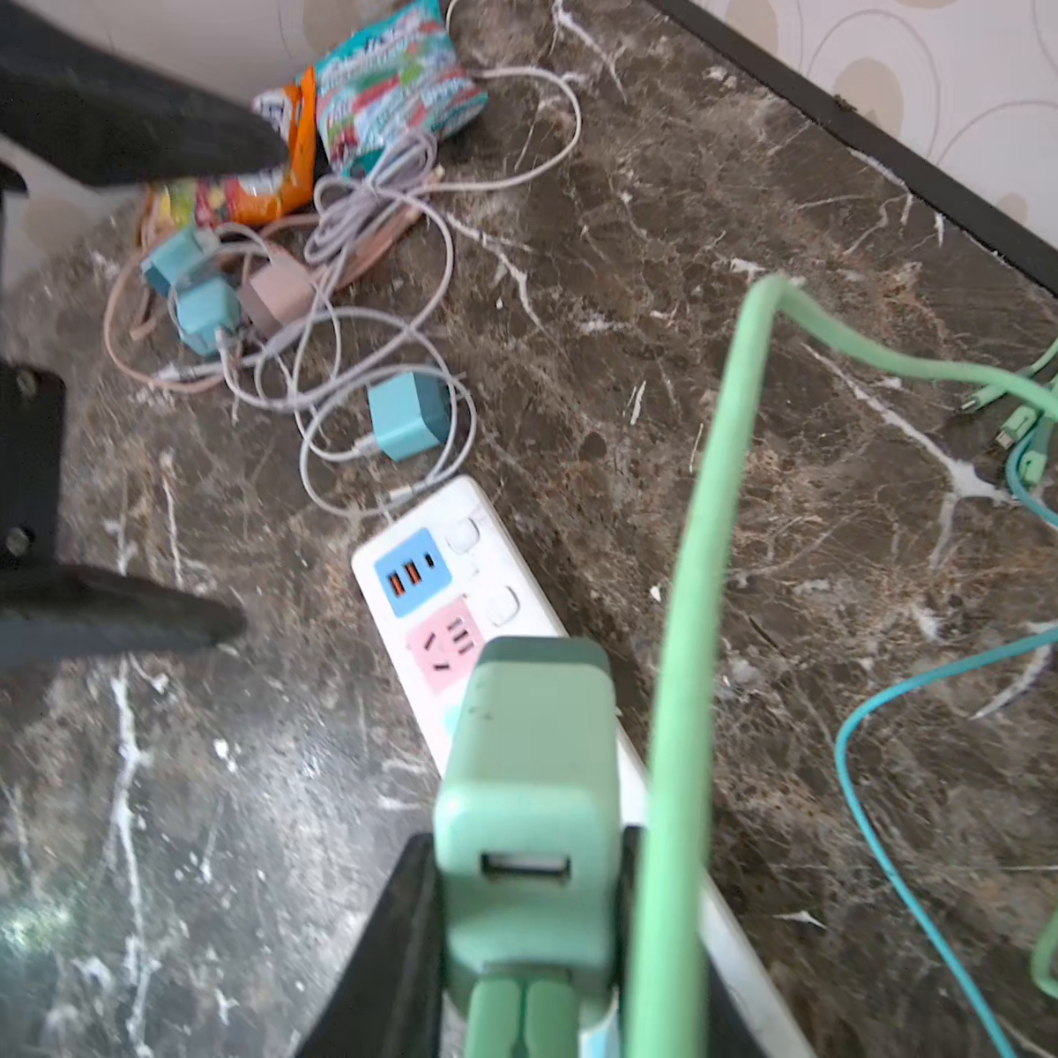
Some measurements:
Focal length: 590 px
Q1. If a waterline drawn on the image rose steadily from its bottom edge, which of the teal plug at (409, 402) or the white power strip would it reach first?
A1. the white power strip

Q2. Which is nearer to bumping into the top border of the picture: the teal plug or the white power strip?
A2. the teal plug

